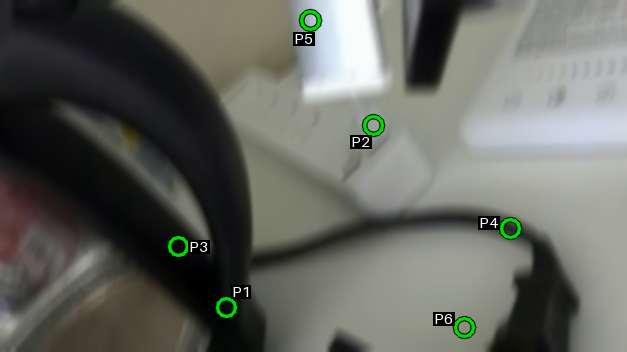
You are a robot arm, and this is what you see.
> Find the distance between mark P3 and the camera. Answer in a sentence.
From the viewpoint of this photo, mark P3 is 309 millimeters away.
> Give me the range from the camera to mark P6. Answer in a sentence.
From where the picture was taken, mark P6 is about 293 millimeters away.
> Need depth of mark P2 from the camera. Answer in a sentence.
From the viewpoint of this photo, mark P2 is 363 millimeters away.
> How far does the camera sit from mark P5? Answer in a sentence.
Mark P5 has a depth from the camera of 226 millimeters.
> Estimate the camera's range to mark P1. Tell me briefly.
Mark P1 lies at roughly 312 millimeters from the camera.
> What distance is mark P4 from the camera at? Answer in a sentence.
The distance from the camera to mark P4 comes out to 310 millimeters.
